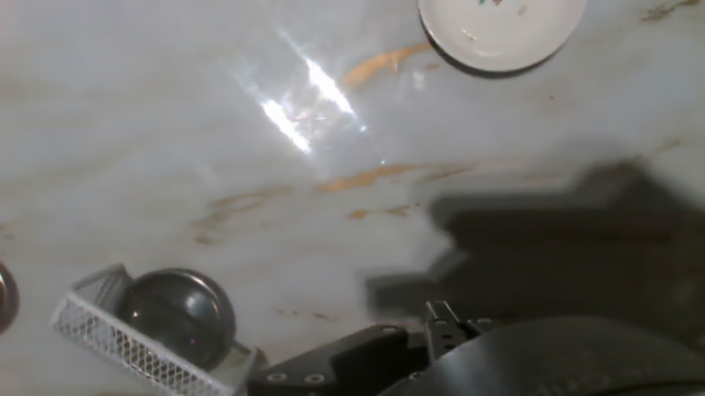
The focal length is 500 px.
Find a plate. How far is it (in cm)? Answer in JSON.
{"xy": [500, 34], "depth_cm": 31.3}
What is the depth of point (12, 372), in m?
0.356
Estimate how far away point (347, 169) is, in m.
0.333
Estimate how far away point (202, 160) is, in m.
0.335
